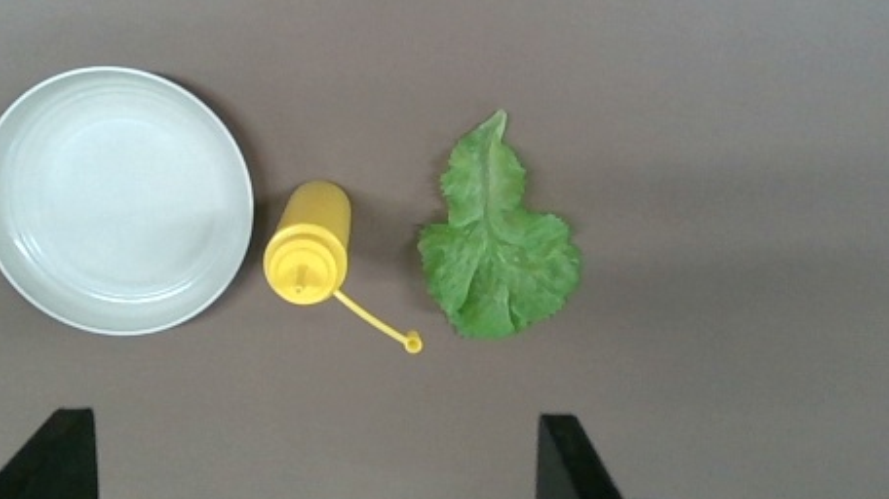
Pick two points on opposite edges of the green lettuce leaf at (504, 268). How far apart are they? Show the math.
True size ≈ 13.9 cm
Edge pixels: (448, 168), (535, 323)
Apparent size = √((535 − 448)² + (323 − 168)²) = 178 px
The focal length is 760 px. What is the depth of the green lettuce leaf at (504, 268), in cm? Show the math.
Distance from the camera = focal length × true size ÷ apparent size = 760 × 13.9 ÷ 178 = 59.3 cm
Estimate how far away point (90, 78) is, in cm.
52.8
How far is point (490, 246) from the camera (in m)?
0.562
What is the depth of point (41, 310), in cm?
57.8
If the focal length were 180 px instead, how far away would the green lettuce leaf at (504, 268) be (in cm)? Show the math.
Distance from the camera = focal length × true size ÷ apparent size = 180 × 13.9 ÷ 178 = 14.1 cm
